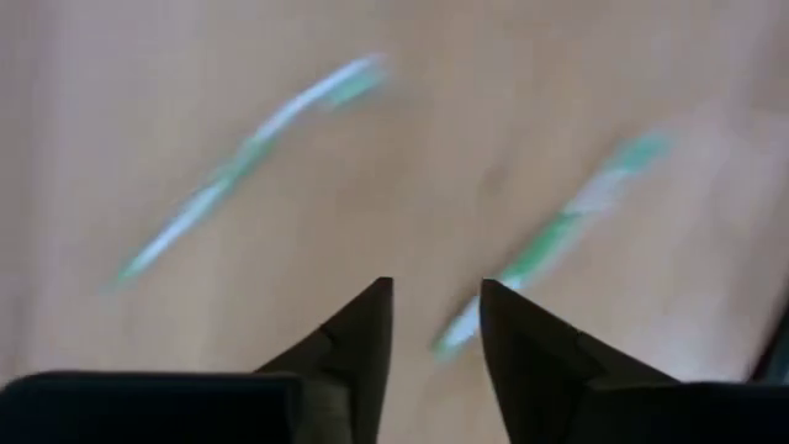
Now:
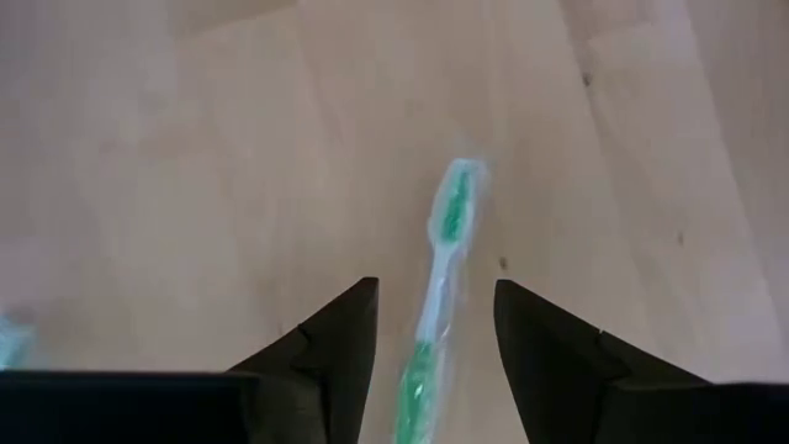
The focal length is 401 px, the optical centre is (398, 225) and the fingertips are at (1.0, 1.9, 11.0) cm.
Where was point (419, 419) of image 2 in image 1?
[540, 258]
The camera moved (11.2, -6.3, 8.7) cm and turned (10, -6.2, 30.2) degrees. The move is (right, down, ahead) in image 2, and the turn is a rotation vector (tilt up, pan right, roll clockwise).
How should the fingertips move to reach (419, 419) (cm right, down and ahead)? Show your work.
Same point in image 1: (540, 258)
Lens distortion: small
With the camera's turn undone = (540, 258) rotated by (-10, 6.2, -30.2) degrees = (607, 237)
Shift in x = 607 - 419 = 188 px
Pixels from centre = 607 - 398 = 209 px
Depth = (focal length * move right - pixels from centre * move ahead) / shift = (401 * 11.2 - 209 * 8.7) / 188 = (4491.2 - 1818.3) / 188 = 2672.9 / 188 = 14.2 cm
Right of the camera = (x - centre x) * depth / focal length = (419 - 398) * 14.2 / 401 = 0.7 cm
Down from the camera = (y - centre y) * depth / focal length = (419 - 225) * 14.2 / 401 = 6.9 cm
Offset = (right, down, depth) - fingertips = (0.7, 6.9, 14.2) - (1.0, 1.9, 11.0) = (-0.3, 5.0, 3.2) cm
Would closing now pinch that exact spot? no
